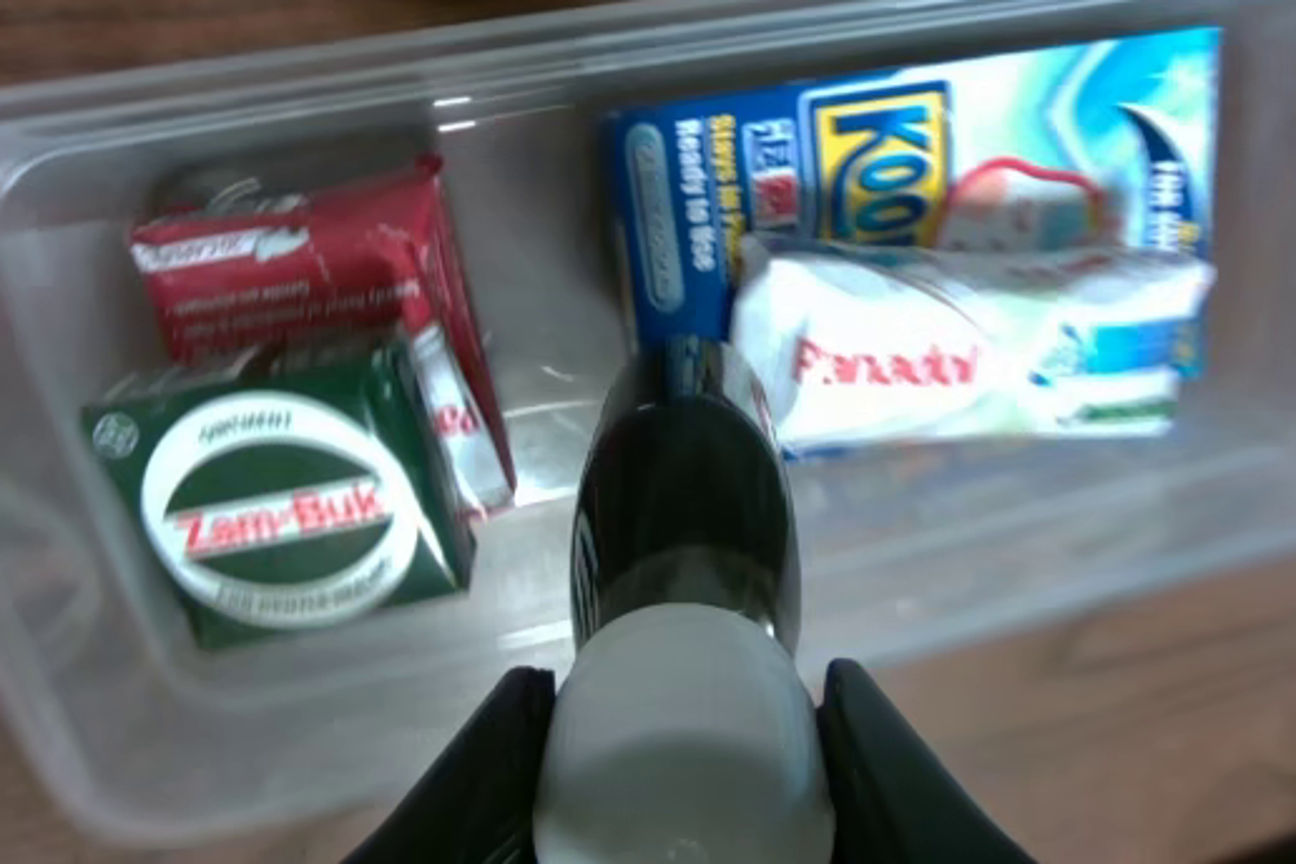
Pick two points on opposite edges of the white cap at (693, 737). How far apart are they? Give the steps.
Real span ≈ 2.5 cm
Endpoints: (548, 737), (815, 737)
Span in the image = 815 - 548 = 267 px
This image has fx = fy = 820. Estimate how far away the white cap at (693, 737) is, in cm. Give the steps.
Depth = focal length × real span / span in the image = 820 × 2.5 / 267 = 7.7 cm
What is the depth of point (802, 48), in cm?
22.2
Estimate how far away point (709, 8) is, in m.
0.219
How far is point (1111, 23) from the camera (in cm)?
23.2
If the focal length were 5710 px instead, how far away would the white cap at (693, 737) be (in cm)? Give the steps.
Depth = focal length × real span / span in the image = 5710 × 2.5 / 267 = 53.5 cm
